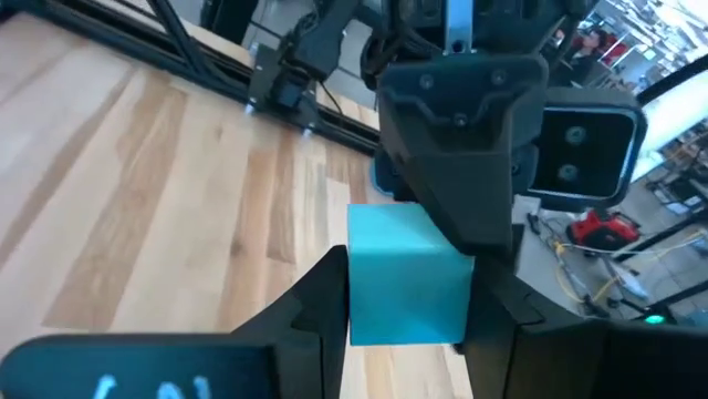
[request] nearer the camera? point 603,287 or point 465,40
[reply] Point 465,40.
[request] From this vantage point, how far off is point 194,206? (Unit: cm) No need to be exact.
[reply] 43 centimetres.
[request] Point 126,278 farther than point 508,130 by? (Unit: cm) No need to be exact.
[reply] 23 centimetres.
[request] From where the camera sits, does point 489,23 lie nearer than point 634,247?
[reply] Yes.
